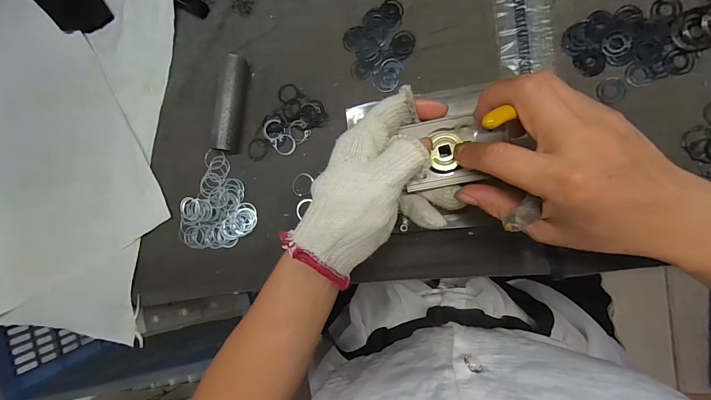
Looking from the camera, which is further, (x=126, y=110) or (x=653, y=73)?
(x=126, y=110)

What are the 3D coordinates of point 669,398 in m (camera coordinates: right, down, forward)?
(0.175, 0.111, 0.180)

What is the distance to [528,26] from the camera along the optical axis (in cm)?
29.1

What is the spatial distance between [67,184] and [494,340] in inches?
19.16

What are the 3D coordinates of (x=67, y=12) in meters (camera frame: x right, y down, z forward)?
(-0.314, -0.204, 0.352)

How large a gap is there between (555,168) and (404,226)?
0.454 feet

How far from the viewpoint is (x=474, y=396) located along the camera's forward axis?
19.2 centimetres

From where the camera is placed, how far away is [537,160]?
176 mm

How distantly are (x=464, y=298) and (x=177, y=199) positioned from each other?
32.4 cm

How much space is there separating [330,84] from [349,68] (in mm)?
24

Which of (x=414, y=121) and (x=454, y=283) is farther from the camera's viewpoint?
(x=454, y=283)

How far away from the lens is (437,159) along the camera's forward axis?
0.780 feet

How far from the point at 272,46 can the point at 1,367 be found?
27.52 inches

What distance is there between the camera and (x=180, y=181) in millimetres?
341

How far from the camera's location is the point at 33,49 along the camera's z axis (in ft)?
1.153

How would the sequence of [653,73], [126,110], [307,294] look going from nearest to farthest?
[307,294] → [653,73] → [126,110]

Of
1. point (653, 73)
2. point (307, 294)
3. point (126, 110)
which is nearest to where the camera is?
point (307, 294)

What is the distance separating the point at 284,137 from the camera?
32.6 centimetres

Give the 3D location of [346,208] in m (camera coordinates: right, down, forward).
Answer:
(-0.005, 0.005, 0.203)

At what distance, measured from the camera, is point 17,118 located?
1.220 feet

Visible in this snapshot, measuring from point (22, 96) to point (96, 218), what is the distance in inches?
6.11

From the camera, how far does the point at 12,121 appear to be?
1.222ft

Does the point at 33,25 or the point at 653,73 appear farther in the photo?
the point at 33,25
